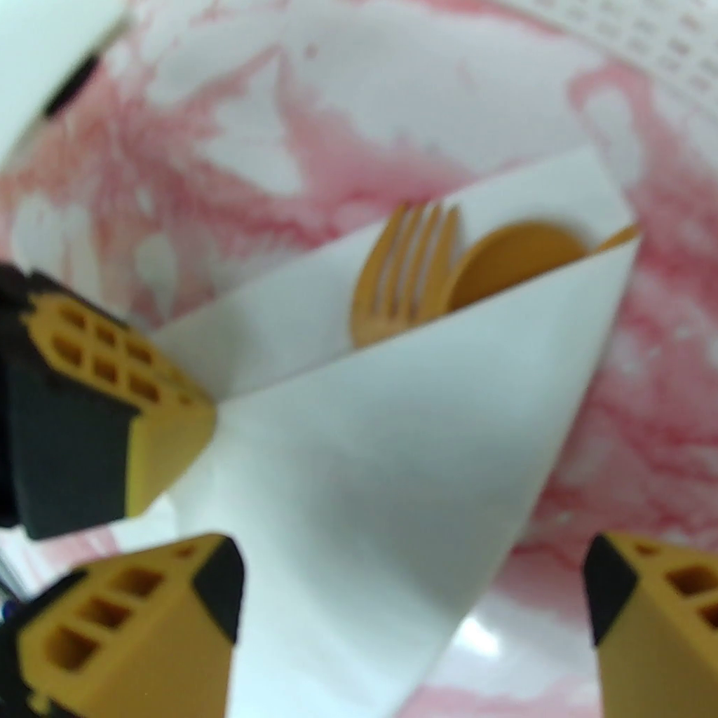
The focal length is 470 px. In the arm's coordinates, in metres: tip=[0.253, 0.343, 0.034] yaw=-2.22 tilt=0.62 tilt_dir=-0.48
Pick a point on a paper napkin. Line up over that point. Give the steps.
Paper napkin: pixel (387, 456)
Where the gripper would land: (437, 534)
Offset right in the image: about -0.013 m
Offset up in the image: about 0.023 m
Image right, in the arm's axes = (cos(yaw), sin(yaw)) = (cos(-2.22), sin(-2.22)) = (-0.605, -0.797)
Image up, in the arm's axes = (-sin(yaw), cos(yaw)) = (0.797, -0.605)
Move = offset right * image right + offset up * image up = -0.013 * (-0.605, -0.797) + 0.023 * (0.797, -0.605) = (0.026, -0.004) m
Goal = tip + move = (0.253, 0.343) + (0.026, -0.004) = (0.279, 0.339) m
Length of the move = sqrt(0.026^2 + (-0.004)^2) = 0.026 m
Lined up before the move (within 0.02 m)? 0.026 >= 0.02, so no
